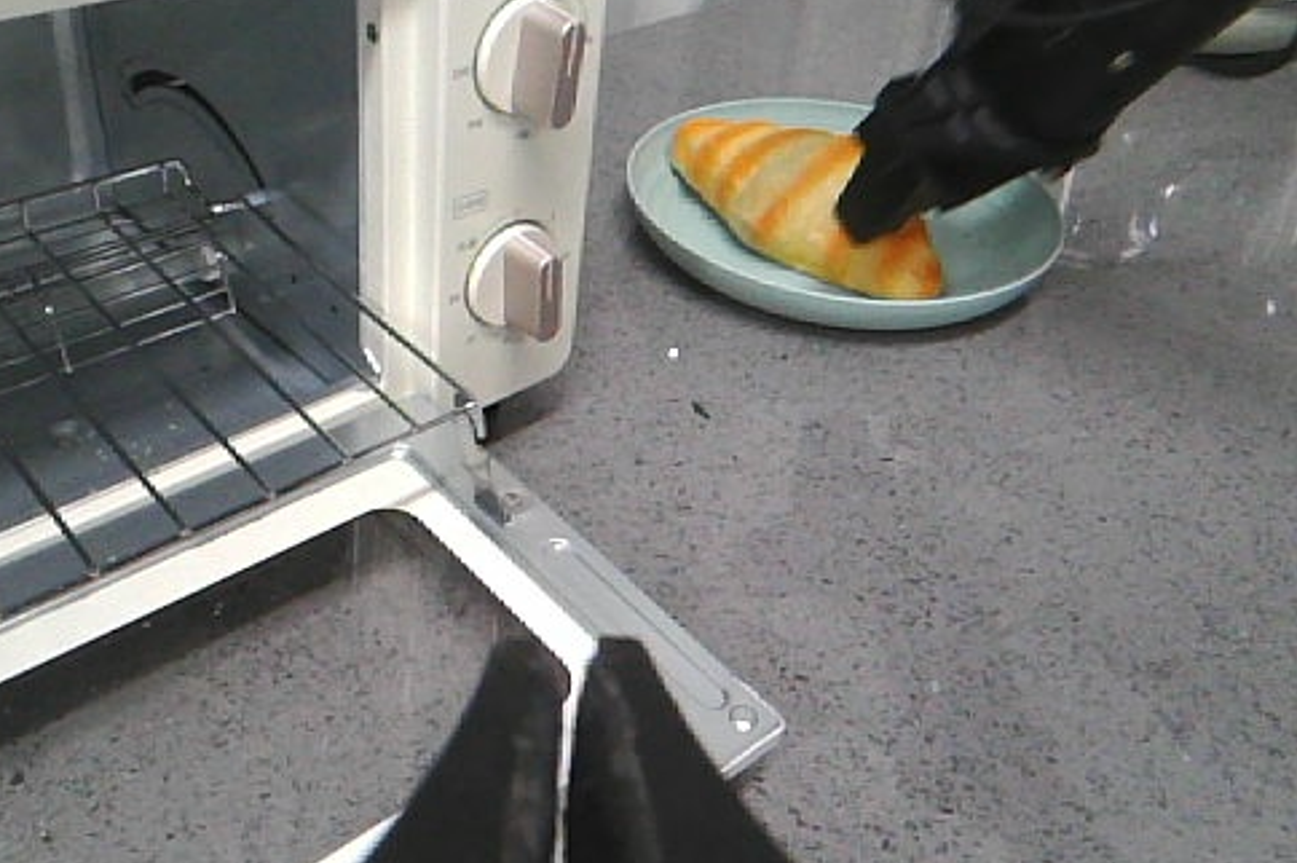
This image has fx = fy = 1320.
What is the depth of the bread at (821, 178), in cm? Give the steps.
Real span ~ 6.5 cm
Opposite edges: (789, 264), (839, 131)
Apparent span = sqrt((839 - 789)**2 + (264 - 131)**2) = 142 px
Depth = focal length * real span / apparent span = 1320 * 6.5 / 142 = 60.4 cm
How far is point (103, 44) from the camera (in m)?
0.47
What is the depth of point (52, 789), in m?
0.35
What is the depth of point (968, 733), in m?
0.38
